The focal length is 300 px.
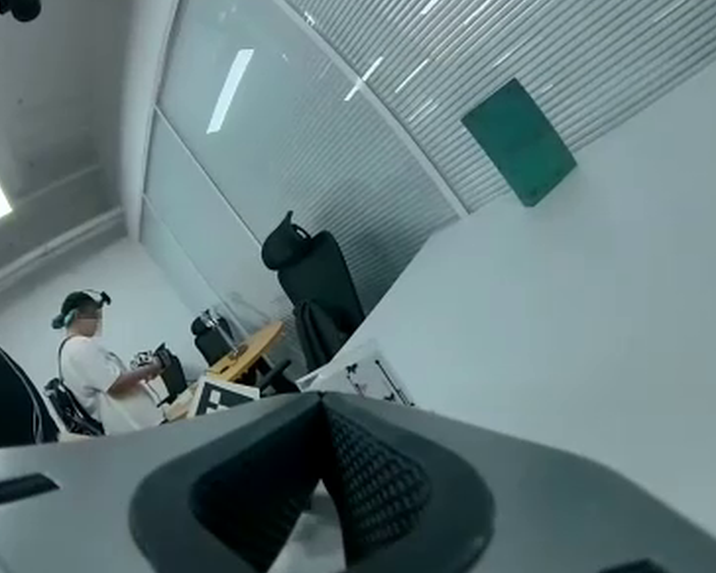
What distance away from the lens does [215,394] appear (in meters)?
0.239

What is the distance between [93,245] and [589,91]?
4.691 metres

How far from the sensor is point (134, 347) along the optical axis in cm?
297.3

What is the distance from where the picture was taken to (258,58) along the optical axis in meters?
1.010

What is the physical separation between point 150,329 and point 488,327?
12.597 ft

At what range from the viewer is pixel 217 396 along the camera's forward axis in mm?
240

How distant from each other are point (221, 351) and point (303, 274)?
1979 mm

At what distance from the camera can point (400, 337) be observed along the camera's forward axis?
591 millimetres

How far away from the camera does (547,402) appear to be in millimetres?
256

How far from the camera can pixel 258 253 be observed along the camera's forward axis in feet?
5.909

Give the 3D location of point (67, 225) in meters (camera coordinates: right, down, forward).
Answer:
(-3.863, -0.720, 2.857)

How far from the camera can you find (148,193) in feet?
7.573

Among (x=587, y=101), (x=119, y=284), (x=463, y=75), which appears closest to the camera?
(x=587, y=101)

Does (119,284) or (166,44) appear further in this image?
(119,284)

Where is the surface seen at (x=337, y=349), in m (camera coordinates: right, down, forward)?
(-0.073, 0.230, 1.076)

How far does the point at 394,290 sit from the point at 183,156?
1752 mm

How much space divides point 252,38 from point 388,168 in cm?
83.3

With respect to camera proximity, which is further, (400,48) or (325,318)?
(325,318)

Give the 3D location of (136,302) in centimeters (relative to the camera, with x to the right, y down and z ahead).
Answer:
(-271.4, 25.5, 311.3)

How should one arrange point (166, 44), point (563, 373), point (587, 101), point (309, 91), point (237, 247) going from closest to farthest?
point (563, 373)
point (587, 101)
point (309, 91)
point (166, 44)
point (237, 247)

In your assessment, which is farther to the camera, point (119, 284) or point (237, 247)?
point (119, 284)

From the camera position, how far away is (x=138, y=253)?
10.716ft

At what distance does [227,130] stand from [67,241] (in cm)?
290.6
